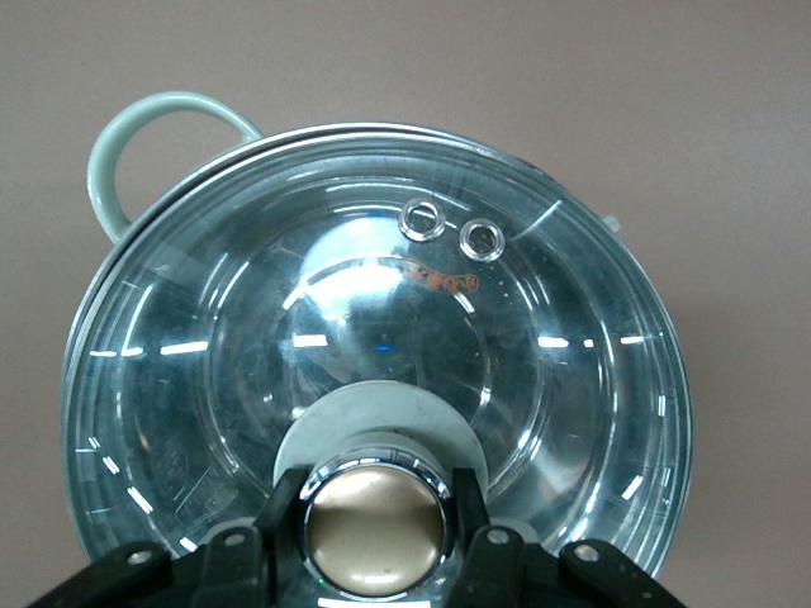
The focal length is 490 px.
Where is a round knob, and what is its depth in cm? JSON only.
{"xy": [376, 530], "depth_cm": 13.1}
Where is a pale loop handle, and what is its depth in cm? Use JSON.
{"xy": [109, 150], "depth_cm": 18.5}
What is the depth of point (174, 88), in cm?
29.5
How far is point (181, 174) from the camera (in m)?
0.30
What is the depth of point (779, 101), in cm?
31.9
